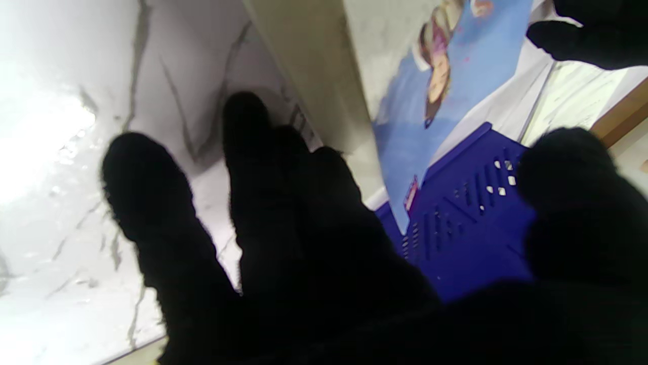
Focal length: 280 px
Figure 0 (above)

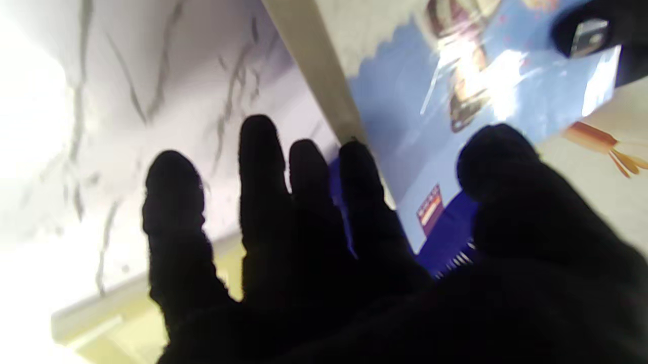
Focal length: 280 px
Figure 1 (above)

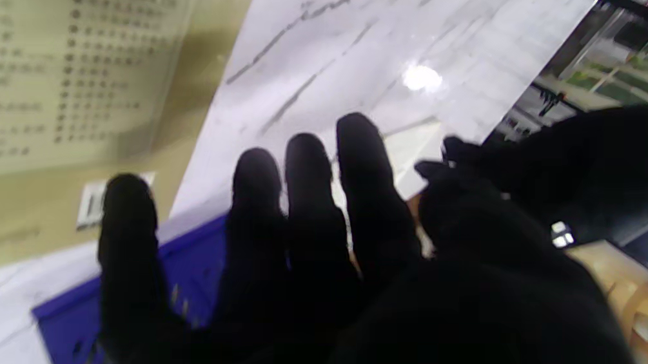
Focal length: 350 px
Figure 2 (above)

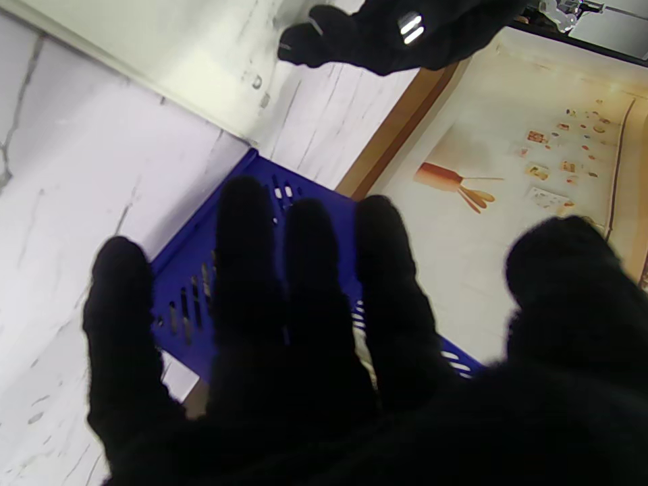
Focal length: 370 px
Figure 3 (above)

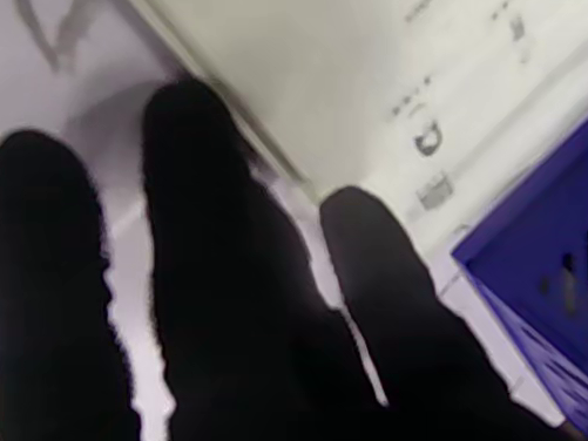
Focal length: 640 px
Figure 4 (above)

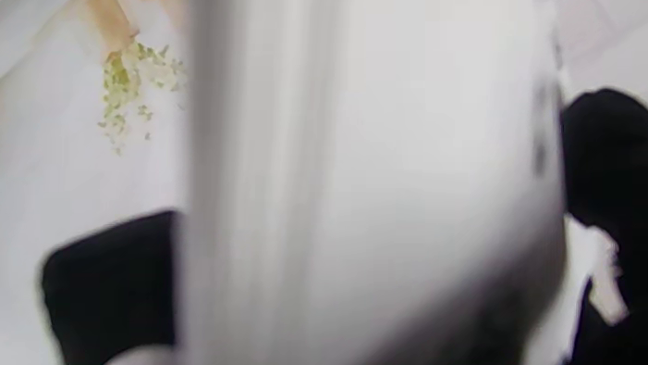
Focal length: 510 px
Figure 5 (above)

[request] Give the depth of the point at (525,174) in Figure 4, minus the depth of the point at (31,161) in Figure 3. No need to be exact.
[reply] 0.08 m
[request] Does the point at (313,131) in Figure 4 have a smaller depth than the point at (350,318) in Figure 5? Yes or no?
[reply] no
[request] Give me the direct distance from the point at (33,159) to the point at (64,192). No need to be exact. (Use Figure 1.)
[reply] ~0.02 m
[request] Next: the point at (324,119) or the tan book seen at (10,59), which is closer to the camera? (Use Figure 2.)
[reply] the tan book seen at (10,59)
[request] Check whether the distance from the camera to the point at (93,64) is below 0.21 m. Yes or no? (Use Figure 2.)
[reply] yes
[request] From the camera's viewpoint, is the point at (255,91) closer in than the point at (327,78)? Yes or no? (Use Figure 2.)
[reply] yes
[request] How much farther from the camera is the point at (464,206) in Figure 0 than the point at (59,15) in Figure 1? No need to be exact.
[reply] 0.13 m
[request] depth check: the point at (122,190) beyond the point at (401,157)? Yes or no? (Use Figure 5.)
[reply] yes
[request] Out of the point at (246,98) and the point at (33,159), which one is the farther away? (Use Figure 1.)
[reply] the point at (246,98)
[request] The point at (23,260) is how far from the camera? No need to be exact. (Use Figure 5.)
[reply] ~0.58 m
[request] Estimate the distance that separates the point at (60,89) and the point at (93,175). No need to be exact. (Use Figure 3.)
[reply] ~0.05 m
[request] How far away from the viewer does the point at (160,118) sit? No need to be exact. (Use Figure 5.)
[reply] ~0.51 m
